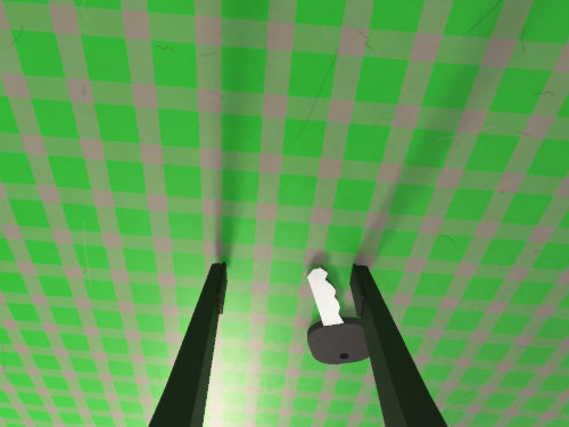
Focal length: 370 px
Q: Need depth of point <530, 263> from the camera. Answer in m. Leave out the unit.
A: 0.133
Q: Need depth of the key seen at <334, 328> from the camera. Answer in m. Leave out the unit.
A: 0.151
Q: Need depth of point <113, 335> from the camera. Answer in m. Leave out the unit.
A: 0.162
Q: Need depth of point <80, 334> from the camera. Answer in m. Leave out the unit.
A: 0.162
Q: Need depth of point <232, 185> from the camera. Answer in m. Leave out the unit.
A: 0.115
